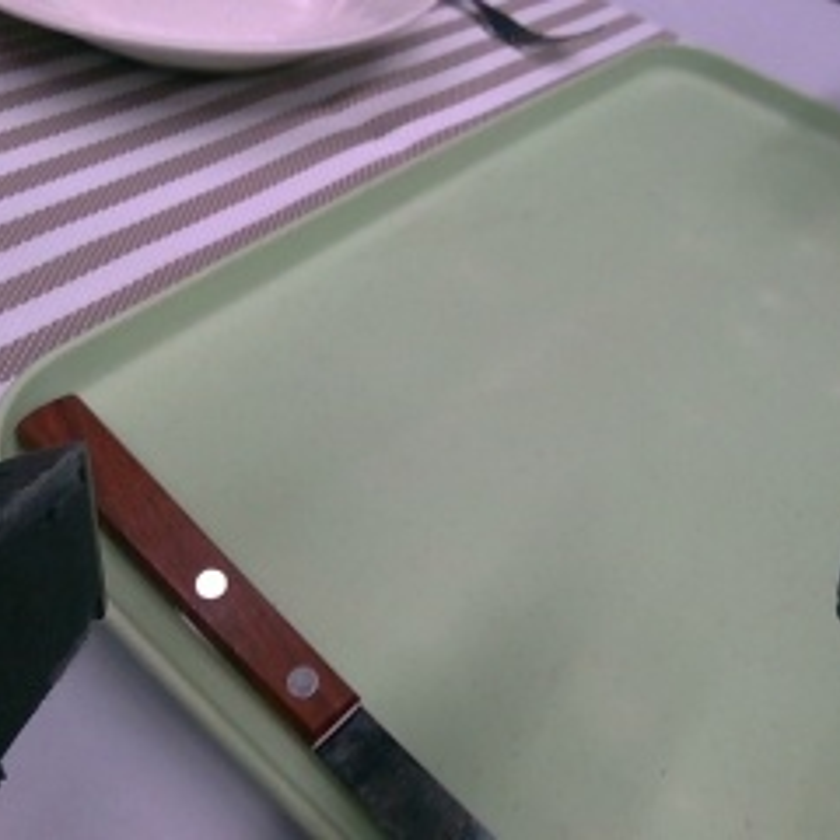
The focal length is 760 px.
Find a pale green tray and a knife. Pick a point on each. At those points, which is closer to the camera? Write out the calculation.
Pale green tray: pixel (509, 407), depth ~ 21.5 cm
Knife: pixel (414, 810), depth ~ 14.1 cm
Compare the depths: 14.1 < 21.5
Closer to the camera: knife
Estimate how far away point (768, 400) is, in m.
0.234
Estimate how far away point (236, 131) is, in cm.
28.5
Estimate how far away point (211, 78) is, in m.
0.306
